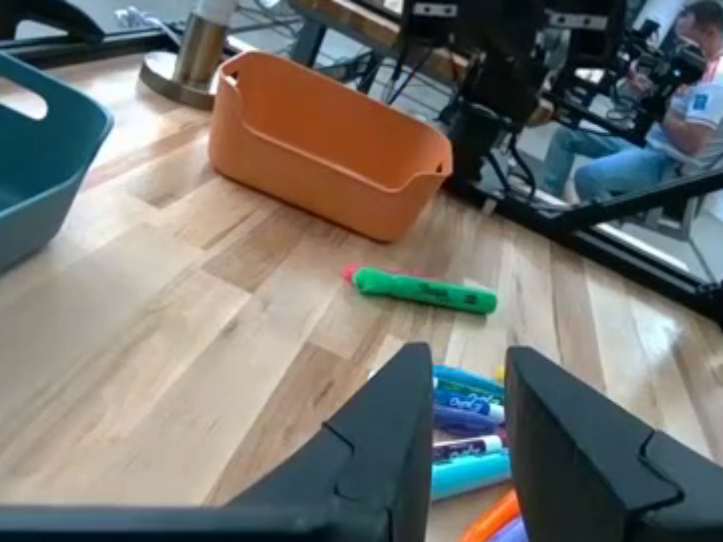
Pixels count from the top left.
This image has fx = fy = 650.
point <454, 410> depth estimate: 385 millimetres
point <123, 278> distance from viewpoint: 388 millimetres
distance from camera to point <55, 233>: 378 millimetres
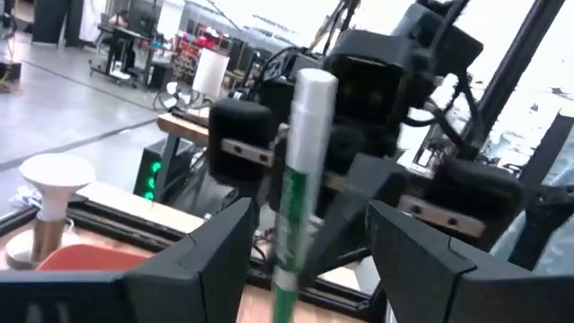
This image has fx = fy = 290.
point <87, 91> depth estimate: 4339 millimetres
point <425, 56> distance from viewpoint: 177 millimetres
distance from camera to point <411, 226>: 83 millimetres
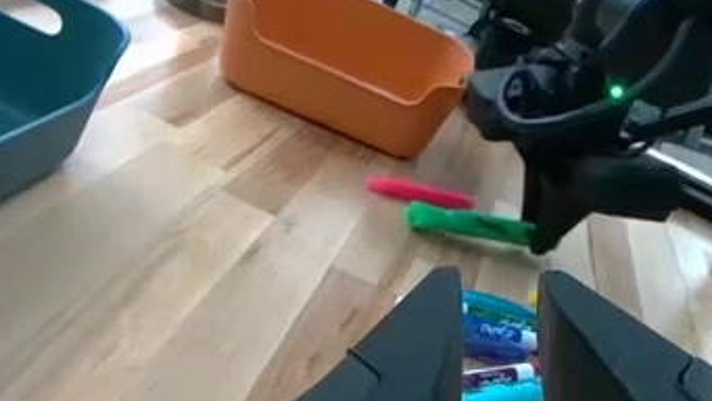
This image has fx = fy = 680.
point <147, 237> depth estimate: 369 millimetres
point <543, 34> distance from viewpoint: 689 millimetres
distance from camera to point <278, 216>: 428 millimetres
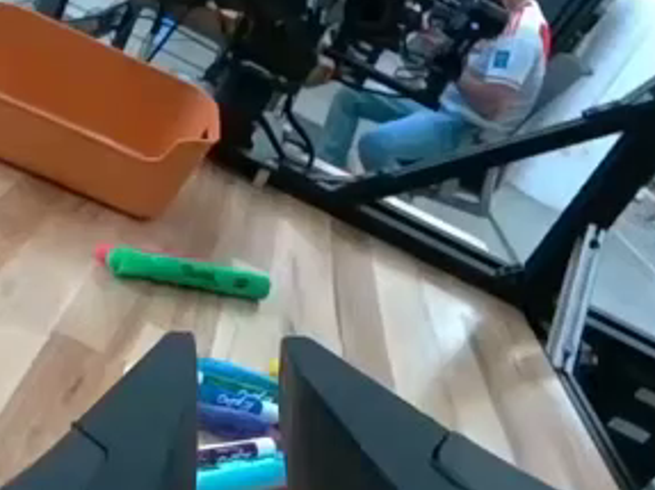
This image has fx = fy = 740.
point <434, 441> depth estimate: 76 millimetres
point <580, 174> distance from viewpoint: 837 millimetres
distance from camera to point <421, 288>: 741 millimetres
